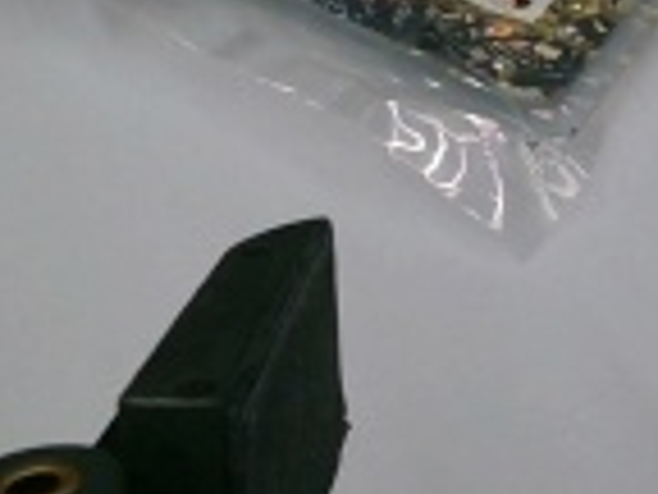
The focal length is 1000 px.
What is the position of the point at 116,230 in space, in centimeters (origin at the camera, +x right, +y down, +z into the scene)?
(-5.7, -0.5, 28.9)

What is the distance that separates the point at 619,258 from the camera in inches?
11.11

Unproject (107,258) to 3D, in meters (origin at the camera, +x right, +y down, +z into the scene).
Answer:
(-0.058, 0.003, 0.282)

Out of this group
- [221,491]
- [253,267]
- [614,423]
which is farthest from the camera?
[614,423]

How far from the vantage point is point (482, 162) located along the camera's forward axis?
302mm

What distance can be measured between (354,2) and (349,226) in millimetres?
94

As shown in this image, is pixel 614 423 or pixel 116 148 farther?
pixel 116 148

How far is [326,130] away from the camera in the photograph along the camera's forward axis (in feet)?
1.036

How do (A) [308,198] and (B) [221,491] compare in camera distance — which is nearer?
(B) [221,491]

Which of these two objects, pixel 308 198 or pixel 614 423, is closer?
pixel 614 423

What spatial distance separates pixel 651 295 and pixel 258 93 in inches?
5.52

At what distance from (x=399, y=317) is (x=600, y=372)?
56mm

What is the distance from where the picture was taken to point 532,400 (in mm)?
251

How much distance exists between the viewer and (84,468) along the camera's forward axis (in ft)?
0.232

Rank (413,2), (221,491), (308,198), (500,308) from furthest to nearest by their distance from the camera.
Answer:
(413,2) > (308,198) > (500,308) > (221,491)

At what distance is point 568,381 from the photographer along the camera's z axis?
255 millimetres

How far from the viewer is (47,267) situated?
0.921 feet

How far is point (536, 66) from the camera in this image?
0.323 meters

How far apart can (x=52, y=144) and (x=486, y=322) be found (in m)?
0.140

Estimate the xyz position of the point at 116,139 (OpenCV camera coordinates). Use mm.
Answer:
(-62, -32, 314)

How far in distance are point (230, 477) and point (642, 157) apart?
0.267 m

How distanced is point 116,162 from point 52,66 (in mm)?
51

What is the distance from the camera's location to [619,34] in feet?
1.112
